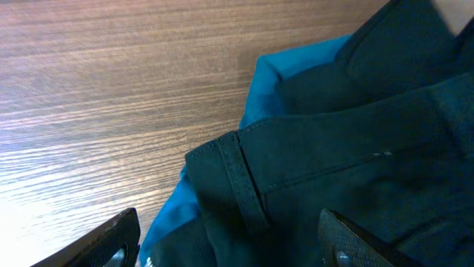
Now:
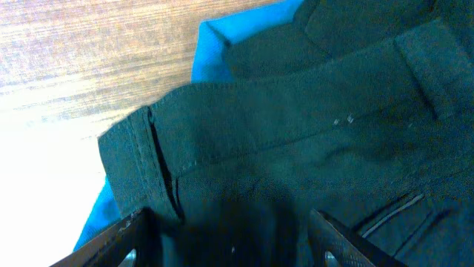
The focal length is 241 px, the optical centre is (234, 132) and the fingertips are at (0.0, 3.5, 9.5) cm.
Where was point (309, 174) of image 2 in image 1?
[357, 196]
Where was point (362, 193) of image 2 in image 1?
[397, 216]
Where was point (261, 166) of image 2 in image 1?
[322, 188]
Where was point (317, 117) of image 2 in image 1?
[362, 149]
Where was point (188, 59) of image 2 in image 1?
[242, 85]
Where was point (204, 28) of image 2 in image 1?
[261, 62]
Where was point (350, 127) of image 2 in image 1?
[388, 160]
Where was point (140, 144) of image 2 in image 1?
[233, 164]
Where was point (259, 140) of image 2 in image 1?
[320, 166]
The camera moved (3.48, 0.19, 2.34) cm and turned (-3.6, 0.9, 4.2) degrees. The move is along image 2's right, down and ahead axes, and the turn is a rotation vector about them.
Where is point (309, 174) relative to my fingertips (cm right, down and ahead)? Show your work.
Same point in image 1: (357, 196)
Lens distortion: small
Without the rotation = (357, 196) rotated by (3.6, -0.9, -4.2) degrees = (354, 171)
Disparity in x = 354 − 309 = 45 px
Pixels from centre = 354 − 234 = 120 px
Depth = (focal length × move right − pixels from centre × move ahead) ÷ disparity = (241 × 3.48 − 120 × 2.34) ÷ 45 = (838.68 − 280.8) ÷ 45 = 557.88 ÷ 45 = 12.4 cm
Right of the camera = (x − centre x) × depth ÷ focal length = (309 − 234) × 12.4 ÷ 241 = 3.9 cm
Down from the camera = (y − centre y) × depth ÷ focal length = (174 − 132) × 12.4 ÷ 241 = 2.2 cm
From the fingertips = (right, down, depth) − fingertips = (3.9, 2.2, 12.4) − (0.0, 3.5, 9.5) = (3.9, -1.3, 2.9) cm
Is that point where the fingertips would close? no
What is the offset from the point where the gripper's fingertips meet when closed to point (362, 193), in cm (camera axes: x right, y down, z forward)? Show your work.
Same point in image 1: (397, 216)
Lens distortion: small
Without the rotation = (397, 216) rotated by (3.6, -0.9, -4.2) degrees = (394, 187)
Disparity in x = 394 − 362 = 32 px
Pixels from centre = 394 − 234 = 160 px
Depth = (focal length × move right − pixels from centre × move ahead) ÷ disparity = (241 × 3.48 − 160 × 2.34) ÷ 32 = (838.68 − 374.4) ÷ 32 = 464.28 ÷ 32 = 14.5 cm
Right of the camera = (x − centre x) × depth ÷ focal length = (362 − 234) × 14.5 ÷ 241 = 7.7 cm
Down from the camera = (y − centre y) × depth ÷ focal length = (193 − 132) × 14.5 ÷ 241 = 3.7 cm
From the fingertips = (right, down, depth) − fingertips = (7.7, 3.7, 14.5) − (0.0, 3.5, 9.5) = (7.7, 0.2, 5.0) cm
Is that point where the fingertips would close? no
